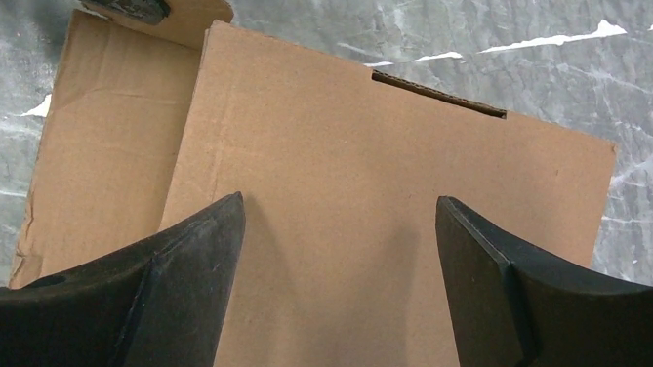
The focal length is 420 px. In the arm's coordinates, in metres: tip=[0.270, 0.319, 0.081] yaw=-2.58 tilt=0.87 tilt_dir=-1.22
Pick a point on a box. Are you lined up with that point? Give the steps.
Box: pixel (204, 110)
Spot straight below the gripper: (335, 201)
Gap right in the picture ≈ -0.047 m
Gap up in the picture ≈ 0.033 m
Picture right, in the arm's axes = (cos(yaw), sin(yaw)) = (cos(-2.58), sin(-2.58)) = (-0.846, -0.533)
Picture up, in the arm's axes = (-sin(yaw), cos(yaw)) = (0.533, -0.846)
Move = gap right * picture right + gap up * picture up = -0.047 * (-0.846, -0.533) + 0.033 * (0.533, -0.846) = (0.057, -0.003) m
Goal = tip + move = (0.270, 0.319) + (0.057, -0.003) = (0.327, 0.316) m
Length of the move = sqrt(0.057^2 + (-0.003)^2) = 0.057 m
Lined up (within 0.02 m)? 0.057 >= 0.02, so no
